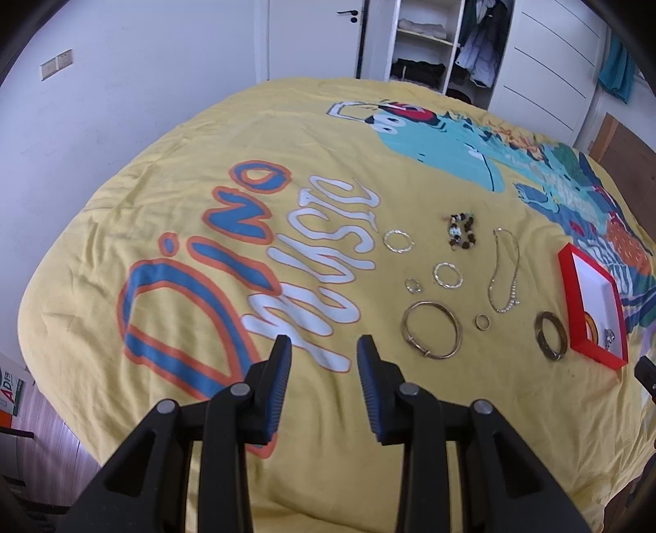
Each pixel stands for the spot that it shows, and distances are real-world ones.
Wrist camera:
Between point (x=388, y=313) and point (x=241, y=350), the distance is six inches.
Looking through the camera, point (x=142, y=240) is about eleven inches away.
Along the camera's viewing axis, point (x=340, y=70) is fifty-seven inches out.
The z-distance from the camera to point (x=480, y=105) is forty-six inches.
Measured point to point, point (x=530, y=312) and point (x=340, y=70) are eighty inches apart.
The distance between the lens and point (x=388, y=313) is ten inches.
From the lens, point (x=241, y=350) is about eight inches away.
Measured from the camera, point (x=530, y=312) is ten inches away.
